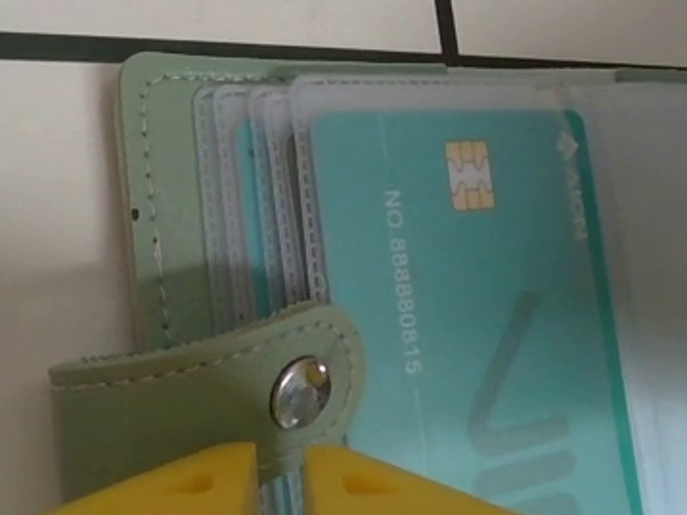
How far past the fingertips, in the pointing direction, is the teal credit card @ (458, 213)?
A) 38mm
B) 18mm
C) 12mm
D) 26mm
A) 38mm
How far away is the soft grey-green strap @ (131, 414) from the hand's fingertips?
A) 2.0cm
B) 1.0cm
A) 2.0cm
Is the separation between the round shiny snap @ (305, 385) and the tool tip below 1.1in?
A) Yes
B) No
A) Yes
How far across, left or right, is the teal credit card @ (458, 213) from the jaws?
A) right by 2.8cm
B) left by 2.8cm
A) right by 2.8cm
